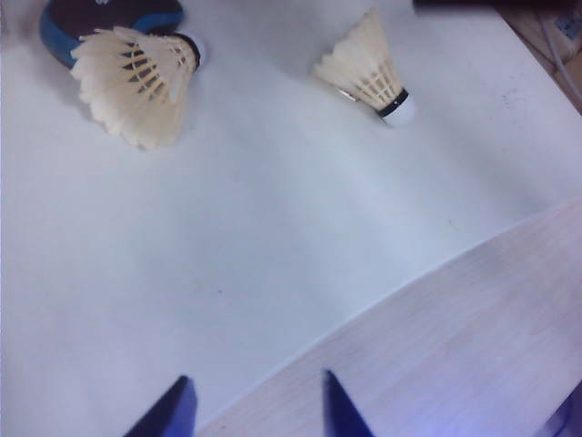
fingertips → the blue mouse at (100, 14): 23.7 cm
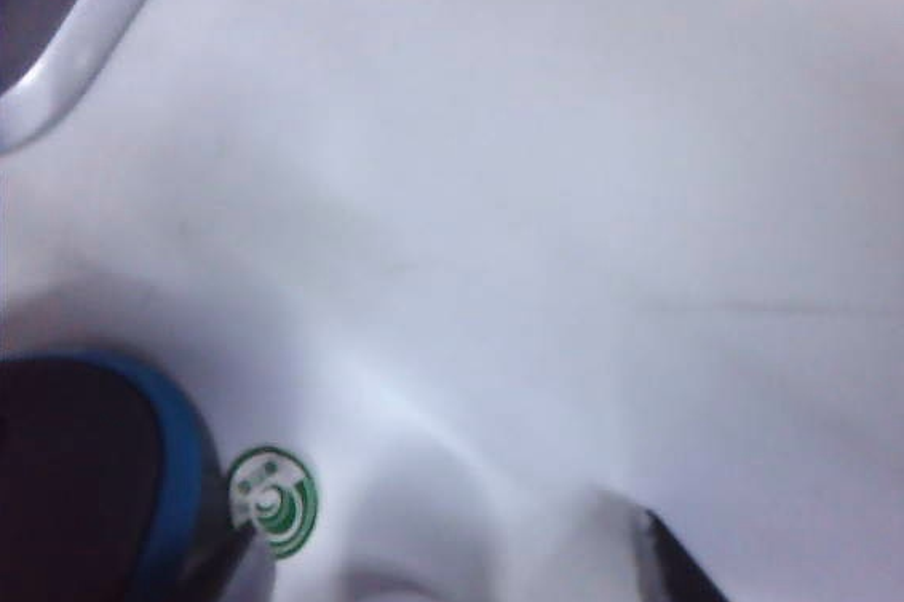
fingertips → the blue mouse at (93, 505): 4.8 cm
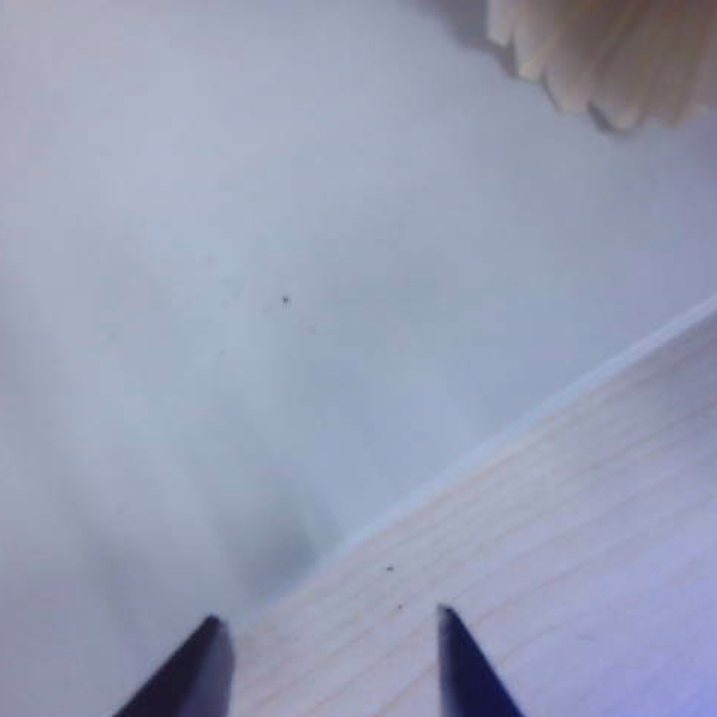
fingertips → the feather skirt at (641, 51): 14.0 cm
